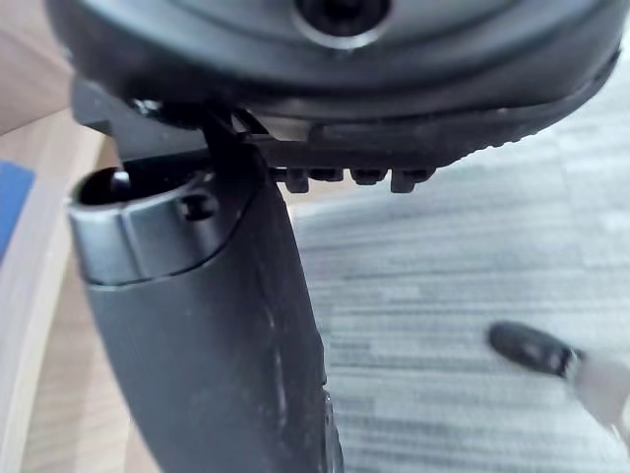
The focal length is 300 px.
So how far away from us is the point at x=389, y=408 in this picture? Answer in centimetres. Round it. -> 58
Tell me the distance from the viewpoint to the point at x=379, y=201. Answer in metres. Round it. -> 0.70
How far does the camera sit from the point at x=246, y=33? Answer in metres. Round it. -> 0.04
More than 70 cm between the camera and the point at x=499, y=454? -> No
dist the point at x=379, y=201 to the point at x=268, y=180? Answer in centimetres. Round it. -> 66
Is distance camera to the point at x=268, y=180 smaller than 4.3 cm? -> No
